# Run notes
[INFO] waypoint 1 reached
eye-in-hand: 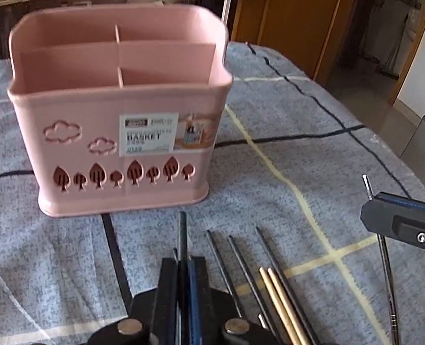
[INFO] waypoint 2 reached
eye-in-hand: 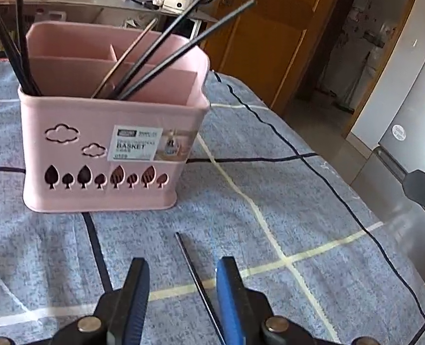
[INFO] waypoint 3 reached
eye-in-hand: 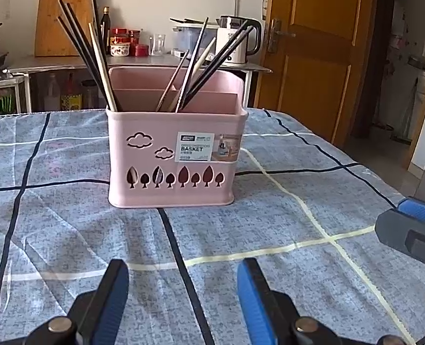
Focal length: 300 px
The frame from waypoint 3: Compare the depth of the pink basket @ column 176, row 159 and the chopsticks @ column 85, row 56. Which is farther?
The pink basket
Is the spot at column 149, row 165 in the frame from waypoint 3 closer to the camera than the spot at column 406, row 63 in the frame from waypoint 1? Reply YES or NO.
YES
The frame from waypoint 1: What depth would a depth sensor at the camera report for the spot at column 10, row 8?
Approximately 98.7 cm
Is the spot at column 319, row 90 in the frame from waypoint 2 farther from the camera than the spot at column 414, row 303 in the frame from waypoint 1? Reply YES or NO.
YES
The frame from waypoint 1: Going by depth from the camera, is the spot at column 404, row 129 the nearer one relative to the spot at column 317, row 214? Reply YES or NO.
NO
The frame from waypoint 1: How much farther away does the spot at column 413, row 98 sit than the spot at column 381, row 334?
Approximately 216.2 cm
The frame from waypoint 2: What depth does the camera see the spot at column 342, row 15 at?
Approximately 288.0 cm
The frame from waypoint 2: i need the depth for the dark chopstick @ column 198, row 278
Approximately 23.6 cm
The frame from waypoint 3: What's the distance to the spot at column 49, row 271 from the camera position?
Approximately 22.2 cm
